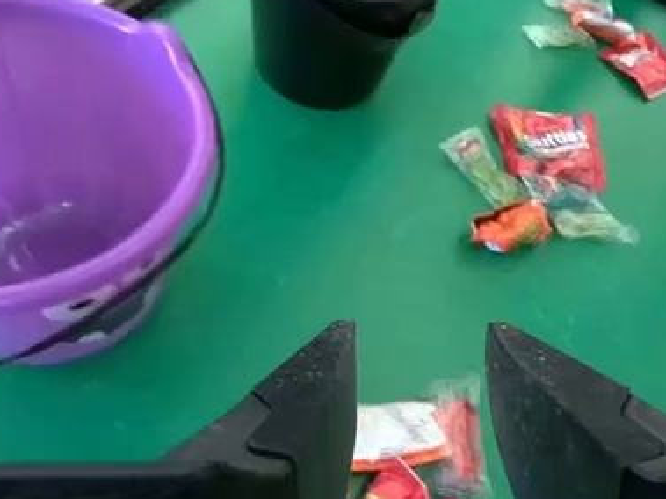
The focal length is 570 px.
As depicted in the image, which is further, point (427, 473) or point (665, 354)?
point (665, 354)

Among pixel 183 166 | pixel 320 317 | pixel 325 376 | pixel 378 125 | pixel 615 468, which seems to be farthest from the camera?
pixel 378 125

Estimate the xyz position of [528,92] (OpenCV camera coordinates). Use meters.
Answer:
(0.183, -0.148, 0.521)

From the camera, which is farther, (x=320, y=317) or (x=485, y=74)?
(x=485, y=74)

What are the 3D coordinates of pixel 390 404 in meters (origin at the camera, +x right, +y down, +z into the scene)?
(0.034, 0.090, 0.330)

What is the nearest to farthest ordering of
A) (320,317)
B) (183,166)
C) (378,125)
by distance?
(183,166)
(320,317)
(378,125)

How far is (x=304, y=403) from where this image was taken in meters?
0.07

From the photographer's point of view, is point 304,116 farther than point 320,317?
Yes

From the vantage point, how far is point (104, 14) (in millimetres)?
276

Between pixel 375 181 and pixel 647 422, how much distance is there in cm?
37.2

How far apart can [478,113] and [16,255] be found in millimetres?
368

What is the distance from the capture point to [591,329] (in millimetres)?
397

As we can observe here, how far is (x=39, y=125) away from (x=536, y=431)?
31.7cm

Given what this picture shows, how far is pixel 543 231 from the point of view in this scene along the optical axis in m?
0.42

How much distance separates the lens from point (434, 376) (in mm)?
358

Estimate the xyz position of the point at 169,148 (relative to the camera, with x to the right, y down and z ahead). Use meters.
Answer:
(-0.082, -0.051, 0.294)

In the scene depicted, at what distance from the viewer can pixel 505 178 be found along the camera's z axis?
0.45 metres

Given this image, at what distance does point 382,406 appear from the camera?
12.86 inches

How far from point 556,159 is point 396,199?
0.15 metres

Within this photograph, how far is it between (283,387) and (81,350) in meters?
0.27

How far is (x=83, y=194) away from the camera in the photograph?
0.35 m

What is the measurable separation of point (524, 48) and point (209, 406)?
0.45 metres

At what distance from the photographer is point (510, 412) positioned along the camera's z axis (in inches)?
3.55
